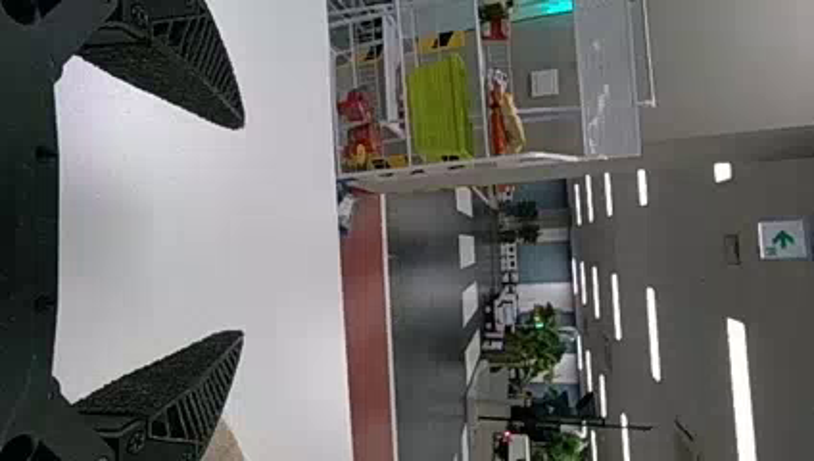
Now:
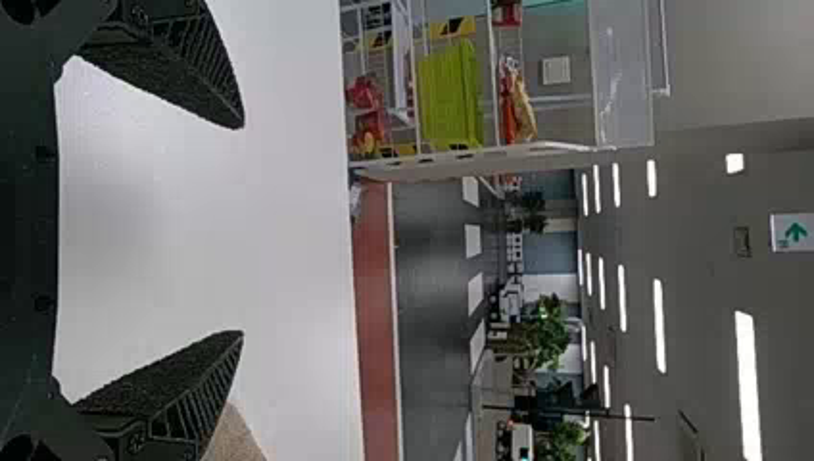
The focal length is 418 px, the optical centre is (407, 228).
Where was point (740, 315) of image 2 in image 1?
[732, 323]
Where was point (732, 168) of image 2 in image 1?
[720, 177]
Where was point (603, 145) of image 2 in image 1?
[592, 155]
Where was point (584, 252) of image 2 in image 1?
[578, 261]
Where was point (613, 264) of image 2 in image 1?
[606, 272]
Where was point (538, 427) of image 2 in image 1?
[535, 438]
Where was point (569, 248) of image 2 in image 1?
[562, 257]
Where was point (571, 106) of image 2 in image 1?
[560, 118]
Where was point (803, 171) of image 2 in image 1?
[787, 180]
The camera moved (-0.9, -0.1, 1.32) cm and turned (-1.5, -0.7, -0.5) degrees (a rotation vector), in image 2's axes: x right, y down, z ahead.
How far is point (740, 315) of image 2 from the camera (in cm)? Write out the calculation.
Same point in image 1: (732, 323)
Lens distortion: small
With the camera's turn undone = (732, 323) rotated by (1.5, 0.7, 0.5) degrees = (738, 315)
Disparity in x = 738 - 740 = -2 px, too small to triangulate
Depth by eye ~ 352.6 cm
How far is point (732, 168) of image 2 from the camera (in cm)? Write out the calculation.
Same point in image 1: (720, 177)
Lens distortion: small
With the camera's turn undone = (720, 177) rotated by (1.5, 0.7, 0.5) degrees = (730, 168)
Disparity in x = 730 - 732 = -2 px, too small to triangulate
Depth by eye ~ 352.2 cm
